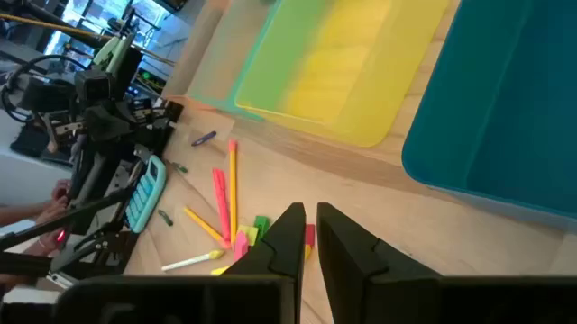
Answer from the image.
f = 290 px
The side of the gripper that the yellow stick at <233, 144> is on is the left.
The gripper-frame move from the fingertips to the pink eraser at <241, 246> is 6.3 cm to the left, 15.3 cm down and 18.7 cm forward.
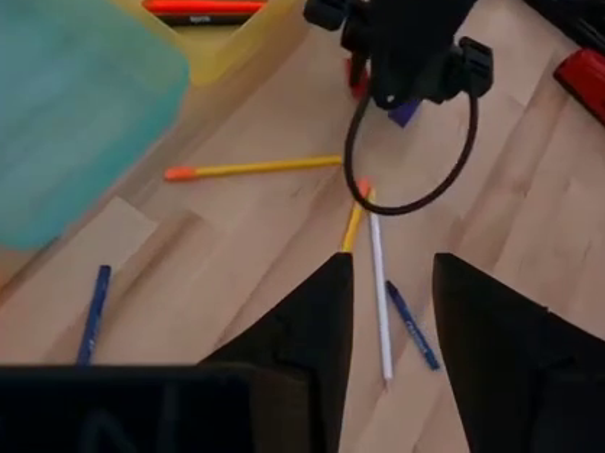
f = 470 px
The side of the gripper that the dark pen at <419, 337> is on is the right.
